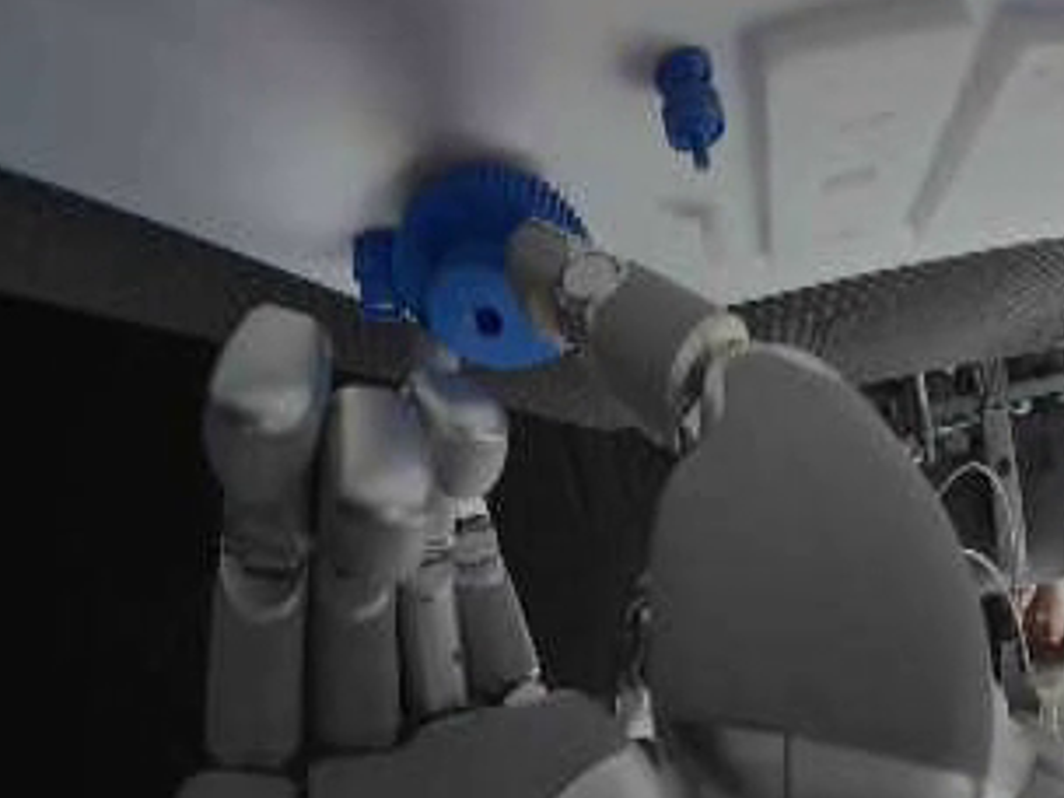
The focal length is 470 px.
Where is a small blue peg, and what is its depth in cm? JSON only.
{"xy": [691, 110], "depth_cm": 8.9}
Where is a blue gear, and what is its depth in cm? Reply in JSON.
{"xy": [474, 264], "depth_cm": 11.7}
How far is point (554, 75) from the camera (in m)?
0.10
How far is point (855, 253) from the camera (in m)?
0.19
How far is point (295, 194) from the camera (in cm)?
12.0
